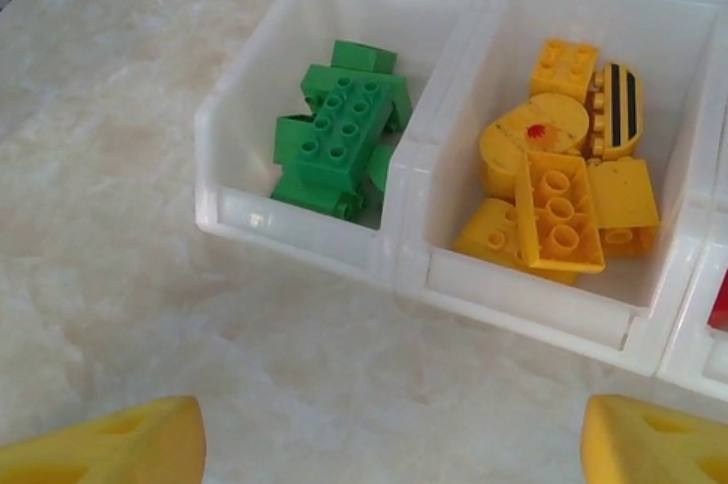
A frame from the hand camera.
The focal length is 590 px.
From the end effector fingertips to the orange lego at pixel 555,200 it is 20.7 cm.
The gripper's remaining advance to be level with the green brick at pixel 319,81 is 29.1 cm.
The axial distance from the jaws to the green lego at pixel 355,56 is 31.1 cm.
